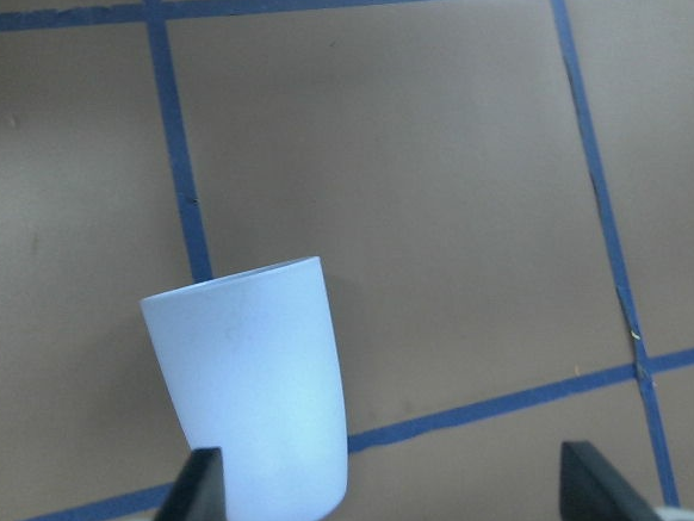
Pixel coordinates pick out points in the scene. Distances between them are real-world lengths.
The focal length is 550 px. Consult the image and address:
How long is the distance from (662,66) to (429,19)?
0.506 feet

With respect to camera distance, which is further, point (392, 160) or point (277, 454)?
point (392, 160)

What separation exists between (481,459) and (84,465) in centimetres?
19.9

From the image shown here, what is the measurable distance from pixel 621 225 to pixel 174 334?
0.862 feet

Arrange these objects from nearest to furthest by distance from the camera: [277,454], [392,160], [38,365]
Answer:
1. [277,454]
2. [38,365]
3. [392,160]

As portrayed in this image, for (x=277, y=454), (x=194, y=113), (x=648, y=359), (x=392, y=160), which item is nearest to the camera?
(x=277, y=454)

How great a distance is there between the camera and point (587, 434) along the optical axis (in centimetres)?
31.3

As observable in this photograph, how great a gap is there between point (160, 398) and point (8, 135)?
144 millimetres

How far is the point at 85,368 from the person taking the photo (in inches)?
10.21

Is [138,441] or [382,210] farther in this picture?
[382,210]

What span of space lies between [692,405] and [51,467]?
0.350m

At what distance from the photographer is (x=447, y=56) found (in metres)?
0.315

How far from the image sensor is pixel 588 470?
0.423 ft

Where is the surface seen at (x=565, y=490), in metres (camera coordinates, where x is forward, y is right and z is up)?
(0.143, 0.056, -0.059)

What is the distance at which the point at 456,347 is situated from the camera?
300 mm

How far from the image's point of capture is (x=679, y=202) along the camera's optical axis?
0.339 m

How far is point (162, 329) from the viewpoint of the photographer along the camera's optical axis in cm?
21.4

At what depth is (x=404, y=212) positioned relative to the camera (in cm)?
30.1

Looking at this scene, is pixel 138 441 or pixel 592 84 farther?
pixel 592 84

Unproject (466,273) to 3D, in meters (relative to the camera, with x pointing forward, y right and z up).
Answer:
(0.305, 0.066, -0.007)

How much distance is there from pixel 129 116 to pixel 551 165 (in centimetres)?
23.3

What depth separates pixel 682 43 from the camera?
13.78 inches

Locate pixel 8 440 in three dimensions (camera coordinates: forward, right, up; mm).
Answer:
(250, -153, -82)
